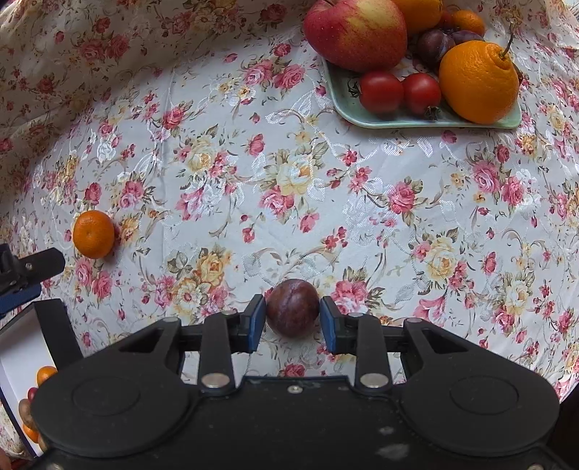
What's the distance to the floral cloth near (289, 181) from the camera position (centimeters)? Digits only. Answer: 18.5
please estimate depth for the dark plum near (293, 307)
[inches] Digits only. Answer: 5.3
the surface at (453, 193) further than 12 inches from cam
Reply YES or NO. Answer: NO.
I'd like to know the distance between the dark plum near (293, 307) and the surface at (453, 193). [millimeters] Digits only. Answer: 141
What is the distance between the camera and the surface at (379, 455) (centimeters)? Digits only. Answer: 3.4
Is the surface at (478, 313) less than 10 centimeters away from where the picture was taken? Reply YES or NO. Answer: NO.
